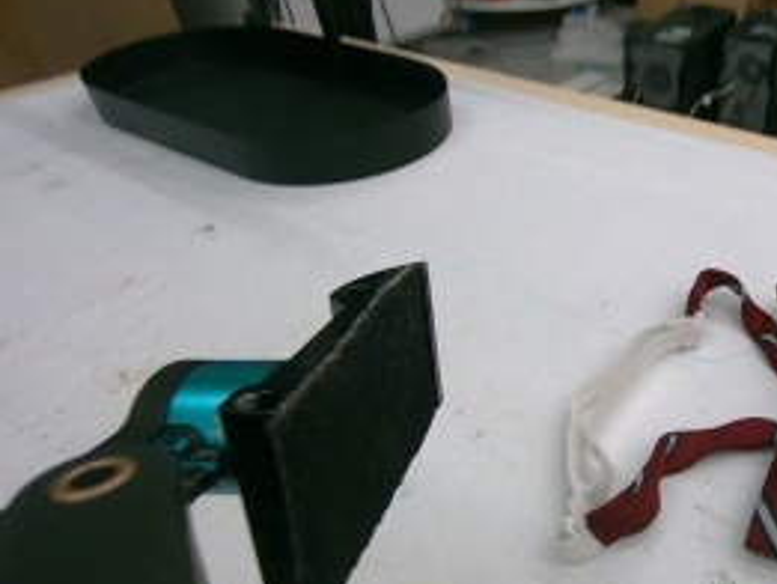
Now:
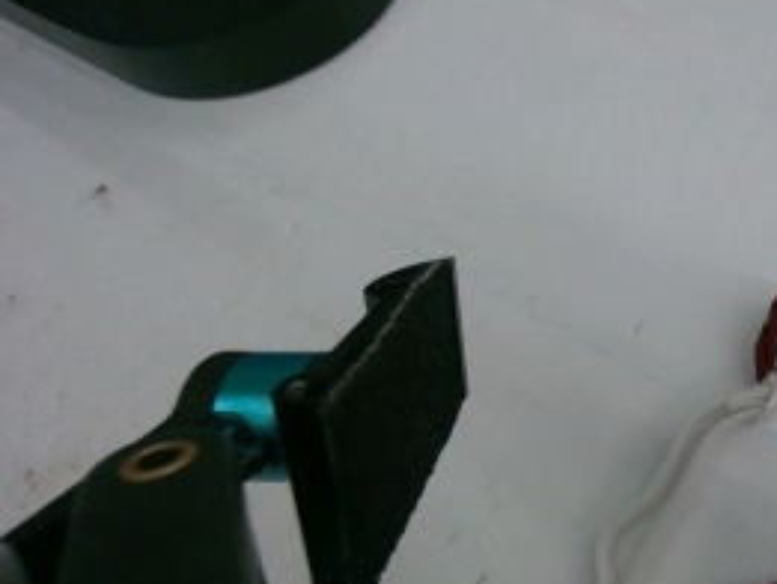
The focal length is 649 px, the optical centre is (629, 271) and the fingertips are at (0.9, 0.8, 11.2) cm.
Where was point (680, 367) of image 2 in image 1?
[632, 324]
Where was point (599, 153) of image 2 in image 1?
[580, 220]
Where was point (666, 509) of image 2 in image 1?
[618, 391]
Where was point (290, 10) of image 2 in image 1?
[375, 130]
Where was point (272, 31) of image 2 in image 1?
[359, 141]
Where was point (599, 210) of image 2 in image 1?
[579, 246]
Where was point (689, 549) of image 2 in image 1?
[636, 416]
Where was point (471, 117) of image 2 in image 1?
[490, 201]
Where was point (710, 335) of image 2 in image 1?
[655, 308]
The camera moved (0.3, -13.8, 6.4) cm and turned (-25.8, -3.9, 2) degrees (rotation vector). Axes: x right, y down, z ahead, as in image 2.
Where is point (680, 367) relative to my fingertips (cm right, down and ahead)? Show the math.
Same point in image 1: (632, 324)
Lens distortion: small
With the camera's turn undone = (632, 324) rotated by (25.8, 3.9, -2) degrees = (675, 19)
Shift in y = 19 - 367 = -348 px
Pixels from centre = 19 - 271 = -252 px
Depth = (focal length * move down - pixels from centre * move ahead) / shift = (649 * (-13.8) - (-252) * 6.4) / (-348) = (-8956.2 - (-1612.8)) / (-348) = -7343.4 / (-348) = 21.1 cm
Right of the camera = (x - centre x) * depth / focal length = (680 - 629) * 21.1 / 649 = 1.7 cm
Down from the camera = (y - centre y) * depth / focal length = (367 - 271) * 21.1 / 649 = 3.1 cm
Offset = (right, down, depth) - fingertips = (1.7, 3.1, 21.1) - (0.9, 0.8, 11.2) = (0.8, 2.3, 9.9) cm
Would closing now pinch that exact spot? no
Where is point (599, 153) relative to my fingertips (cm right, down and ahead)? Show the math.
Same point in image 1: (580, 220)
Lens distortion: small
With the camera's turn undone = (580, 220) rotated by (25.8, 3.9, -2) degrees = (613, -106)
Shift in y = -106 - 153 = -259 px
Pixels from centre = -106 - 271 = -377 px
Depth = (focal length * move down - pixels from centre * move ahead) / shift = (649 * (-13.8) - (-377) * 6.4) / (-259) = (-8956.2 - (-2412.8)) / (-259) = -6543.4 / (-259) = 25.3 cm
Right of the camera = (x - centre x) * depth / focal length = (599 - 629) * 25.3 / 649 = -1.2 cm
Down from the camera = (y - centre y) * depth / focal length = (153 - 271) * 25.3 / 649 = -4.6 cm
Offset = (right, down, depth) - fingertips = (-1.2, -4.6, 25.3) - (0.9, 0.8, 11.2) = (-2.1, -5.4, 14.1) cm
Would closing now pinch that exact spot? no
